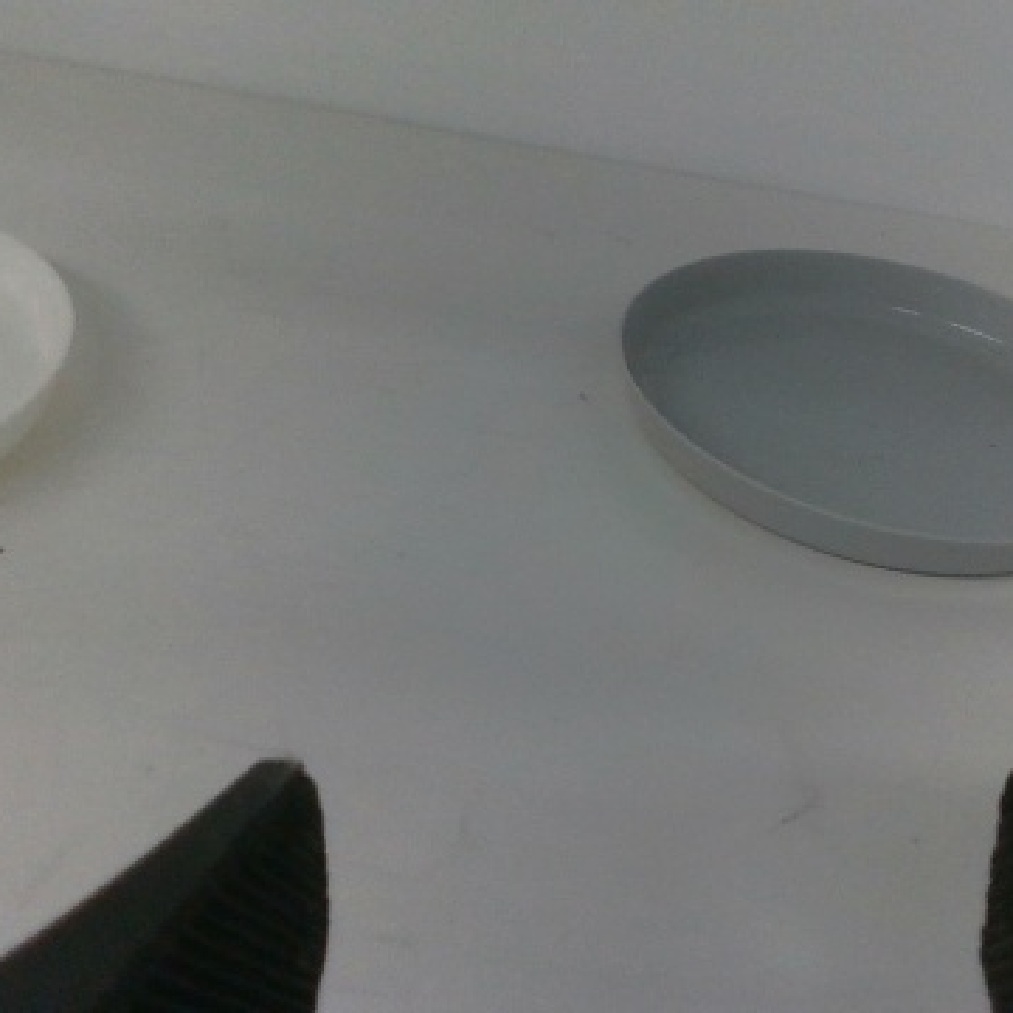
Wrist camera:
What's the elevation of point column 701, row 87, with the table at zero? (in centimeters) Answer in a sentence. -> Its height is 4.0 centimeters.
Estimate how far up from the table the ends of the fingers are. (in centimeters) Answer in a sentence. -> The drop is 12.7 centimeters.
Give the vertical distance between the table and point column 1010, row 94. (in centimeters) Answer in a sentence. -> It's 6.0 centimeters up.
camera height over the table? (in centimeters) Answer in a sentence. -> The camera is at 22.1 centimeters.
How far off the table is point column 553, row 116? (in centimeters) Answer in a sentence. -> It's 1.6 centimeters up.
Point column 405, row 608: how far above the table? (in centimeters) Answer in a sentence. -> Its height is 0.0 centimeters.
